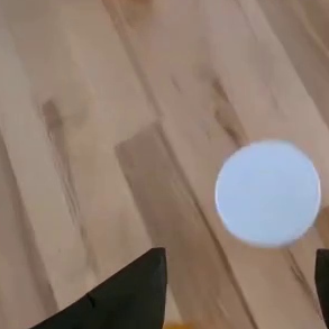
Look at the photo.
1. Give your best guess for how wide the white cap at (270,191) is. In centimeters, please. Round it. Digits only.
4
